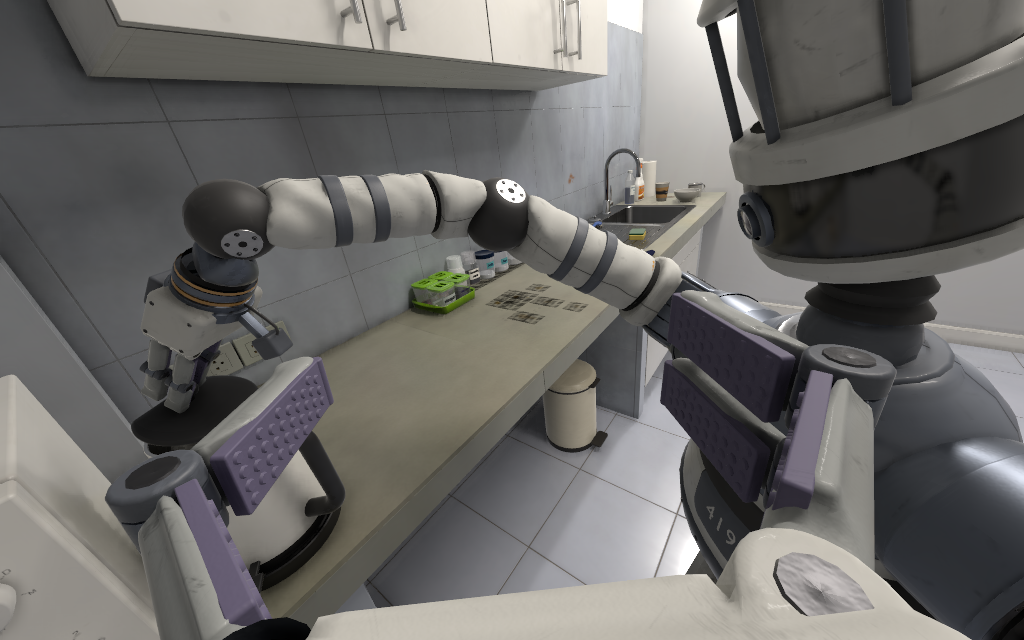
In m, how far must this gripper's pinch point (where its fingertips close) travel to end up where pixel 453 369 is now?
0.756

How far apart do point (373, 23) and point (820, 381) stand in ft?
2.829

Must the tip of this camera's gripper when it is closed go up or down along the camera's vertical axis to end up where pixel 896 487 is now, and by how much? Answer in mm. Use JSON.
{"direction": "down", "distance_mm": 88}

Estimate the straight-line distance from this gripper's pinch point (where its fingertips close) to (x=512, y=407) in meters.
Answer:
0.650

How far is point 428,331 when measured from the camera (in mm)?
1064

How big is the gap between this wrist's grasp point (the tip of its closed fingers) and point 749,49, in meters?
0.215

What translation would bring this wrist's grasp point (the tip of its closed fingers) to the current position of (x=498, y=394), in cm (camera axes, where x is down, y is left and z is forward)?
(14.1, 2.4, 63.0)

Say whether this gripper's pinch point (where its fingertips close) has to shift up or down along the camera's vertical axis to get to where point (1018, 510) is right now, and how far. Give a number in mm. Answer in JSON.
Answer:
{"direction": "down", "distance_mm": 81}

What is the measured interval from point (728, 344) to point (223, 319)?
416mm

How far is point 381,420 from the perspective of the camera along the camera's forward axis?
72.9 cm

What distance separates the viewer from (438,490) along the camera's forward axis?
2.021ft

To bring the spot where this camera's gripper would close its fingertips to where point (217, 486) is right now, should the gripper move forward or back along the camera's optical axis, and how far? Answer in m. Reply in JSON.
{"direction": "back", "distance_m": 0.044}

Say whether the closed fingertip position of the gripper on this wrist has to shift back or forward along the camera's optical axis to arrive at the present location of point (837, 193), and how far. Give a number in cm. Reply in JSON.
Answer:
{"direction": "forward", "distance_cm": 6.5}

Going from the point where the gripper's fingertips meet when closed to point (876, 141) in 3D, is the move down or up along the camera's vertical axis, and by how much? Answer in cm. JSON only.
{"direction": "up", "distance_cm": 10.1}

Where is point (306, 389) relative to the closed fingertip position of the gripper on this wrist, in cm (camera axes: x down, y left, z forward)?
(0.6, 6.0, -1.7)

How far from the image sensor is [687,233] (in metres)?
1.730

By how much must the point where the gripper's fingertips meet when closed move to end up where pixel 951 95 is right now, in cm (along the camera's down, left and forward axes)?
(-11.2, -19.2, 2.5)

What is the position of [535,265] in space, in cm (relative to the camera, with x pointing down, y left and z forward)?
(-7.0, -3.0, 46.3)

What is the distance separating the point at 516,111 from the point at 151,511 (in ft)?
5.503

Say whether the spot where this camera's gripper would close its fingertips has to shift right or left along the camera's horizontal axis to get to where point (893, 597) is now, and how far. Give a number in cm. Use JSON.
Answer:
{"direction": "right", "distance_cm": 4.1}
